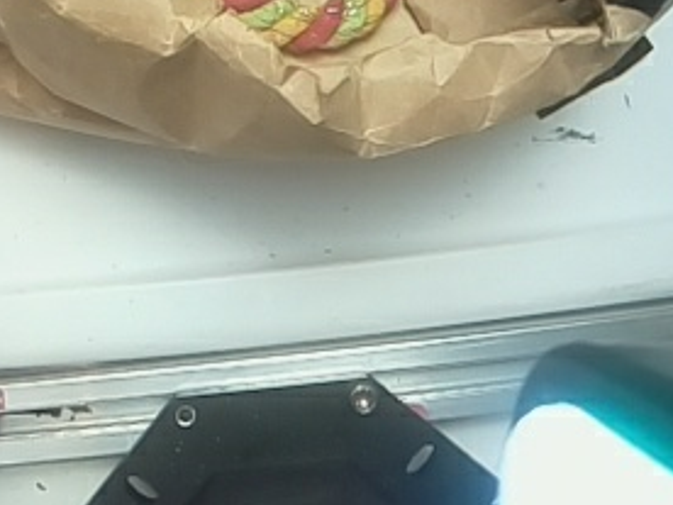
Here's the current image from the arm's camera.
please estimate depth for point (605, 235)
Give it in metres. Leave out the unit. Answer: 0.323
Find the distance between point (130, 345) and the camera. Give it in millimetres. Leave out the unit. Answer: 294
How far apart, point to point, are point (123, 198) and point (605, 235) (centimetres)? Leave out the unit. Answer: 18.1
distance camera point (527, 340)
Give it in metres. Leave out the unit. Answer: 0.322
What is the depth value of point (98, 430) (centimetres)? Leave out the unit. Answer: 29.8
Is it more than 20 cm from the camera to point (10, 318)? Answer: Yes.
